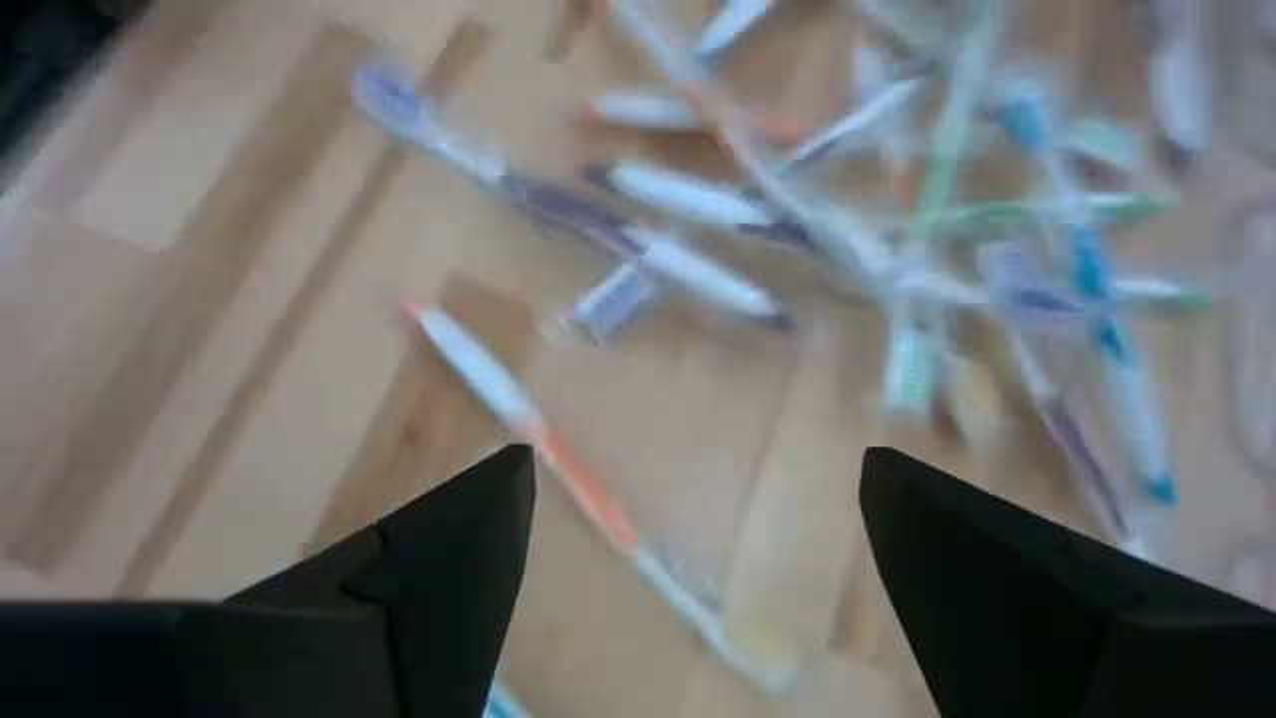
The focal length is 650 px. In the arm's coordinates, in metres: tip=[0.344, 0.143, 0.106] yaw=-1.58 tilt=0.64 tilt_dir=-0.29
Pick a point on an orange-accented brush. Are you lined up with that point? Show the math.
Orange-accented brush: at (583, 485)
Where the gripper would land if it went straight down: (598, 501)
Error right in the picture ≈ -0.005 m
Error up in the picture ≈ 0.005 m
Picture right, in the arm's axes = (cos(yaw), sin(yaw)) = (cos(-1.58), sin(-1.58)) = (-0.009, -1.000)
Picture up, in the arm's axes = (-sin(yaw), cos(yaw)) = (1.000, -0.009)
Move = error right * picture right + error up * picture up = -0.005 * (-0.009, -1.000) + 0.005 * (1.000, -0.009) = (0.005, 0.005) m
Goal = tip + move = (0.344, 0.143) + (0.005, 0.005) = (0.349, 0.148) m
Distance to move = sqrt(0.005^2 + 0.005^2) = 0.007 m
Lined up (within 0.02 m)? 0.007 < 0.02, so yes
